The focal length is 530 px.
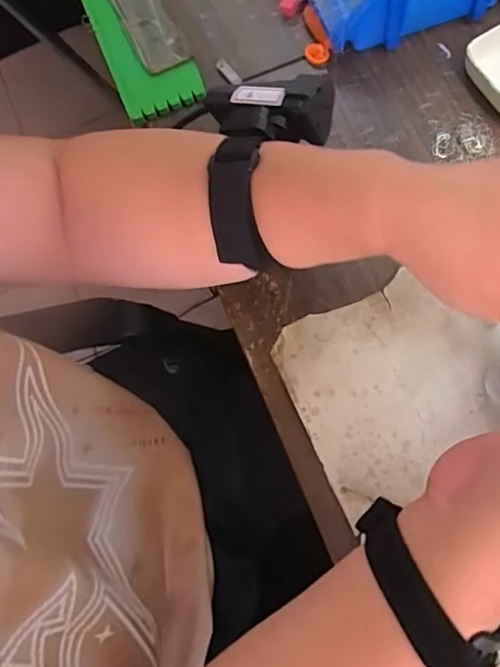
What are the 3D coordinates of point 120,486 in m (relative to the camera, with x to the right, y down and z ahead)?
(-0.081, 0.096, 0.421)

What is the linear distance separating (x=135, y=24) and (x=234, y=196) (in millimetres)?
296

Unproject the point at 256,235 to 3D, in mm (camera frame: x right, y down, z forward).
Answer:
(6, -55, 281)

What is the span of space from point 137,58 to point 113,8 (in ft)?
0.18

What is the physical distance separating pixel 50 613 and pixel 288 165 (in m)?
0.26

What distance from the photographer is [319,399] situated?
40.6 centimetres

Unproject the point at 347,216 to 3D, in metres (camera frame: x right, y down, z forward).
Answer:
(0.047, -0.057, 0.241)

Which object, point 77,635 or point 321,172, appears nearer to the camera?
point 321,172

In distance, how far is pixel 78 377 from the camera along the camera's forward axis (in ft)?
1.23

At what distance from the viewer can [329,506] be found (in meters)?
0.40

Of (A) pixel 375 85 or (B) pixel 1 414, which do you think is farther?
(A) pixel 375 85

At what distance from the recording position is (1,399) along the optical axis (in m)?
0.31

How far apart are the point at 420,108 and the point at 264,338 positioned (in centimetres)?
24.1

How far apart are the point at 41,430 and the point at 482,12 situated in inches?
18.81

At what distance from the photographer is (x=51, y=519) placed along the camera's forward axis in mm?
361

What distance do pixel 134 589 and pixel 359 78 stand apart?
42.2cm

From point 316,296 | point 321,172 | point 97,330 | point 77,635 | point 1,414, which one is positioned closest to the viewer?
point 321,172

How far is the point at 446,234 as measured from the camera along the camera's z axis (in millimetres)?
220

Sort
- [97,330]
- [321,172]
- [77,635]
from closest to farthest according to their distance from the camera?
[321,172] < [77,635] < [97,330]

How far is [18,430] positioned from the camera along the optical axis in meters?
0.32

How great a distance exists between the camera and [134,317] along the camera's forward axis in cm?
48.4

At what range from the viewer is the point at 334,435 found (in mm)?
402

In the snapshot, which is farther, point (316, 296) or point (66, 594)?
point (316, 296)
